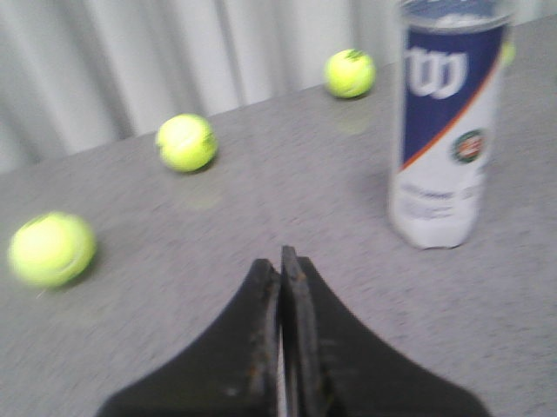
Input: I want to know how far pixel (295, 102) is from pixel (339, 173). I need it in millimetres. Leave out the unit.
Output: 190
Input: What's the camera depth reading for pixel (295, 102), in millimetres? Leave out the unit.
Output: 637
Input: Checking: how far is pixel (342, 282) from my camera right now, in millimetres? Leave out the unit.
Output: 370
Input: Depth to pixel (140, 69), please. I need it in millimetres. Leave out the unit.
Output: 572
